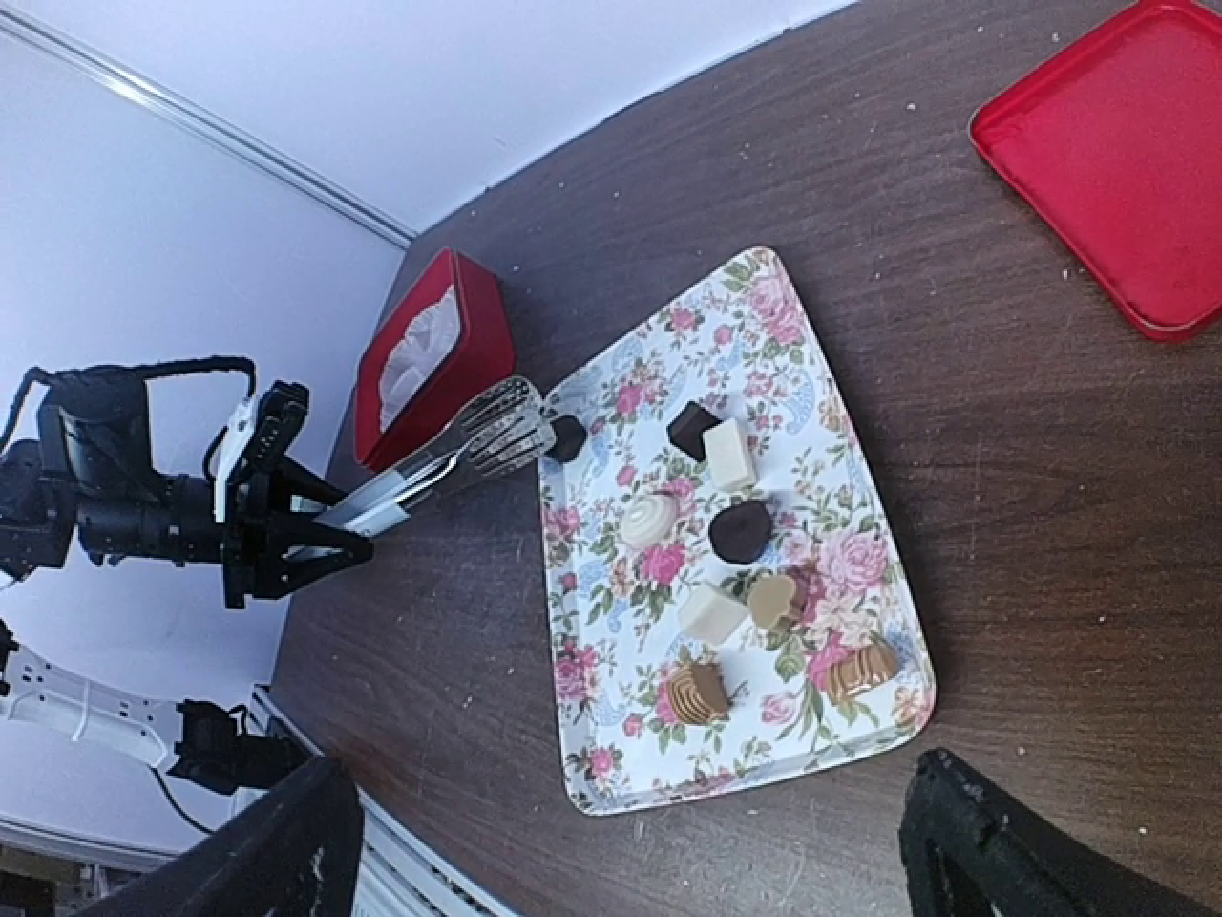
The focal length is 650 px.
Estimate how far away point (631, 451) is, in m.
0.414
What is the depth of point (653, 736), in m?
0.323
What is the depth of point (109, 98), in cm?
63.1
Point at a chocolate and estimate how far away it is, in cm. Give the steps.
Position in the image: (739, 530)
Opposite edges: (740, 503), (740, 562)
Size in pixels = 562 − 503 = 59 px
Physical size ≈ 3.0 cm
Depth = focal length × physical size / size in pixels = 650 × 3.0 / 59 = 33.1 cm
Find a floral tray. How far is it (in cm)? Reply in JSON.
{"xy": [732, 348], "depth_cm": 38.4}
